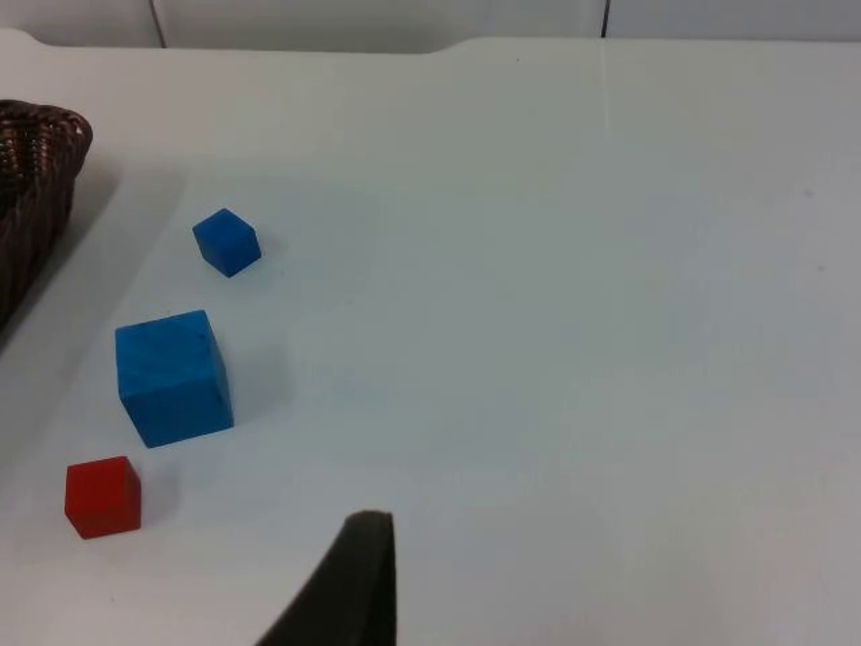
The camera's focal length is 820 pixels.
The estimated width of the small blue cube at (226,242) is 4 cm.
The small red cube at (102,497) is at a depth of 41 cm.
